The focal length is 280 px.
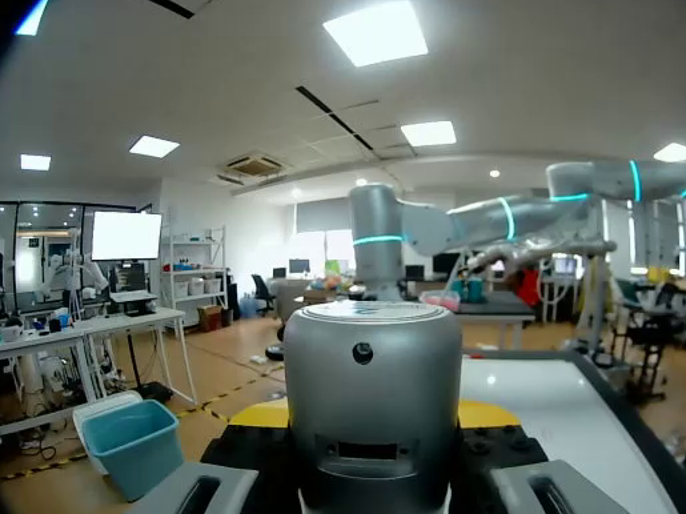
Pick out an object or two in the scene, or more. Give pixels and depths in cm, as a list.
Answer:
- probe (373, 485): 5.9 cm

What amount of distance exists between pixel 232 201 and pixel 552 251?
540.0 centimetres

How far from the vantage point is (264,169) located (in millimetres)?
4365

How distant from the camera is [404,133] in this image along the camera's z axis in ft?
10.594

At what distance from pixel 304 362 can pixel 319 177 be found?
15.850 ft

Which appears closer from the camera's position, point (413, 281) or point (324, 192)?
point (413, 281)

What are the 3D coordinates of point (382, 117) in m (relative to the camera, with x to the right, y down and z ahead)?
(0.399, -1.557, 2.849)

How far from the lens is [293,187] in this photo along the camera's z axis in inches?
200.26

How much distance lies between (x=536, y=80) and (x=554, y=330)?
10.456 feet

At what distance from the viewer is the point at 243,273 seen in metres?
5.427

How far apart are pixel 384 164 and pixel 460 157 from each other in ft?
3.756

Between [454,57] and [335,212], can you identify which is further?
[335,212]

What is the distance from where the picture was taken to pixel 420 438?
0.204 ft

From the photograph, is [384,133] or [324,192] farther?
[324,192]

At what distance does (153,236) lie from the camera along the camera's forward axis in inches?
73.43

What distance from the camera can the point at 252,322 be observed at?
15.568 feet

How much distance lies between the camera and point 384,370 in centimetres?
6.3

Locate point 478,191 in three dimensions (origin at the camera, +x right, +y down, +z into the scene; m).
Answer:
(2.394, -1.232, 4.555)
